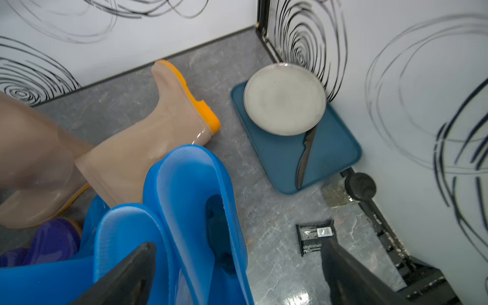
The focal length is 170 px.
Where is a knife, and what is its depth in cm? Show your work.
Position in the image: (310, 134)
Opposite edges: (296, 187), (311, 128)
Size in pixels = √((311 - 296)² + (187 - 128)²) = 61 px
Real size ≈ 14.4 cm
Distance = focal length · real size / size in pixels = 170 · 14.4 / 61 = 40.1 cm
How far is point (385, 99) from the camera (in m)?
0.297
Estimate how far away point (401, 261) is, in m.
0.345
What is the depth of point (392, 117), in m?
0.296
